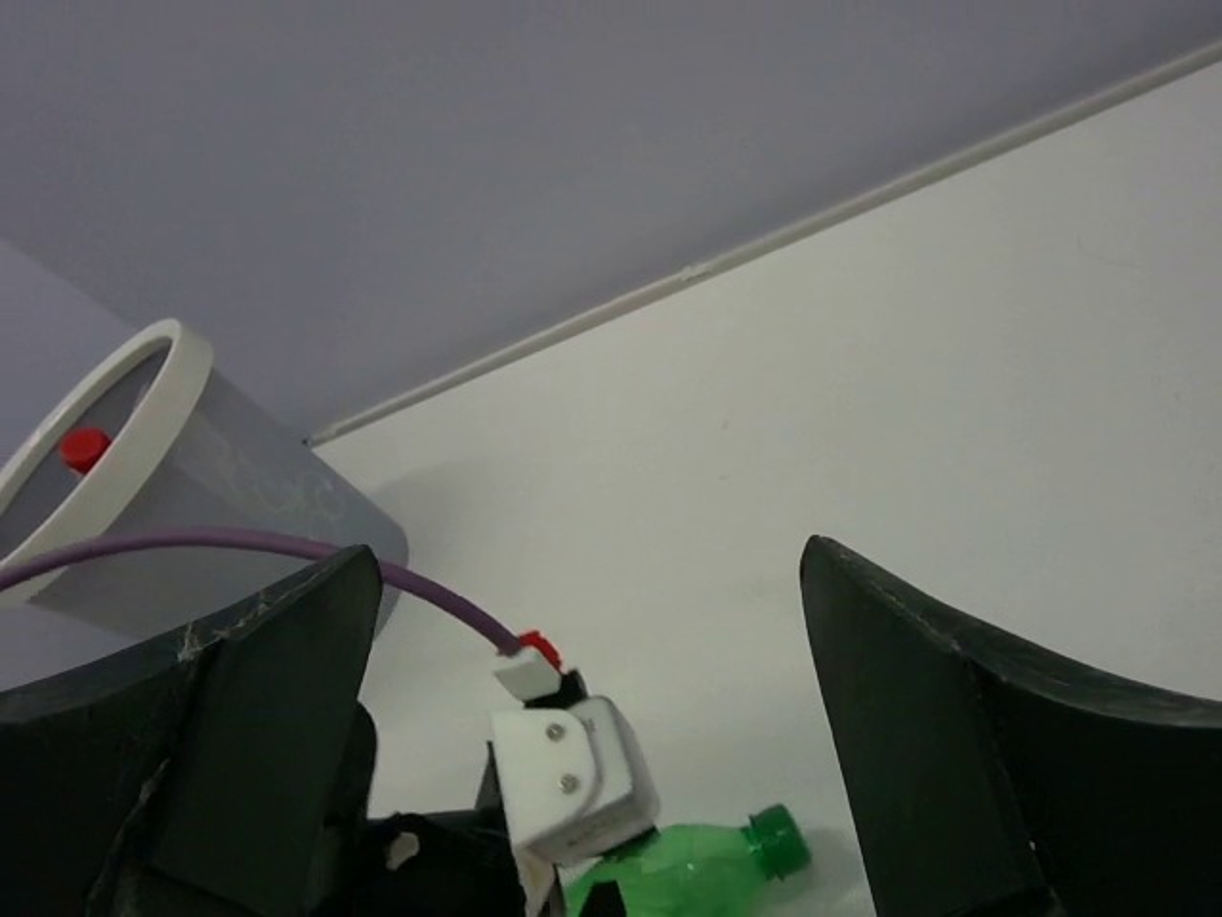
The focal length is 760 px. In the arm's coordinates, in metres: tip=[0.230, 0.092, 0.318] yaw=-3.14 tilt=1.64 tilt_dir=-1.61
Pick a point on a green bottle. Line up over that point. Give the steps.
Green bottle: pixel (694, 870)
Going straight down, the gripper lands at: (979, 907)
Error right in the picture ≈ -0.113 m
Error up in the picture ≈ 0.022 m
Picture right, in the arm's axes = (cos(yaw), sin(yaw)) = (cos(-3.14), sin(-3.14)) = (-1.000, -0.002)
Picture up, in the arm's axes = (-sin(yaw), cos(yaw)) = (0.002, -1.000)
Move = error right × picture right + error up × picture up = -0.113 × (-1.000, -0.002) + 0.022 × (0.002, -1.000) = (0.113, -0.022) m
Target = tip + move = (0.230, 0.092) + (0.113, -0.022) = (0.343, 0.070) m
Distance to move = √(0.113² + (-0.022)²) = 0.115 m
Lined up to begin with (within 0.02 m)? 0.115 ≥ 0.02, so no
